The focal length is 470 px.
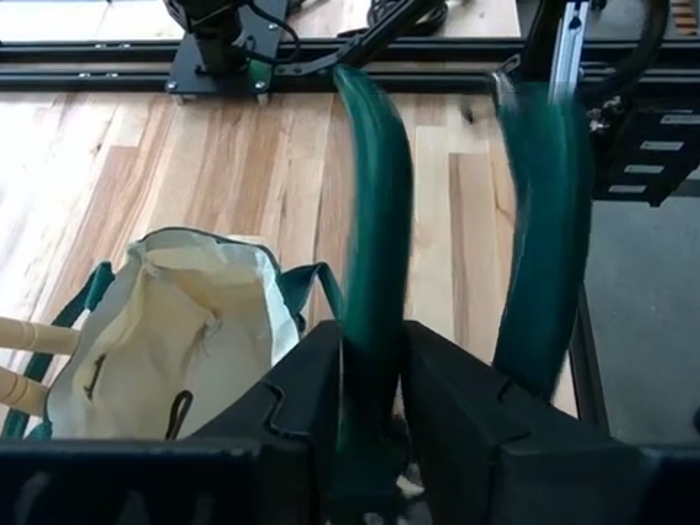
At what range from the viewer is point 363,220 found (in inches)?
3.86

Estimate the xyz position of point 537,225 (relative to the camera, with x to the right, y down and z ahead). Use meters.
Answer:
(0.037, -0.007, 0.095)

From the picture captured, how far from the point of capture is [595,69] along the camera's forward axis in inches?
22.01

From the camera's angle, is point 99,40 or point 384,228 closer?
point 384,228

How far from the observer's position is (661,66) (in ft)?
1.862

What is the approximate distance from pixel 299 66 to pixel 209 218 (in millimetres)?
222

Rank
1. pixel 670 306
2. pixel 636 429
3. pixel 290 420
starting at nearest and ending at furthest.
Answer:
1. pixel 290 420
2. pixel 636 429
3. pixel 670 306

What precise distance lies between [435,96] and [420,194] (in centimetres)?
14.7

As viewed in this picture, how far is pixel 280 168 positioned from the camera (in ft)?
1.710

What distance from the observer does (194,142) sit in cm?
54.3

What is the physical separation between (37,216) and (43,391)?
1.038 feet

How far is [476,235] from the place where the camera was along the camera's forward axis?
473 mm

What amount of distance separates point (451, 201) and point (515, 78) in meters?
0.178

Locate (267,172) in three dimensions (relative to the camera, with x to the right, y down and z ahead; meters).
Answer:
(-0.091, -0.099, 0.518)

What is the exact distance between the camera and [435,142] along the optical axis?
21.02 inches

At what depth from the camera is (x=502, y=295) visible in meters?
0.441

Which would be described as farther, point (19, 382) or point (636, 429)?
point (636, 429)

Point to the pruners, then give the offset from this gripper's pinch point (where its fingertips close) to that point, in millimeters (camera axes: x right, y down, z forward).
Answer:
(368, 328), offset (0, -7, -13)
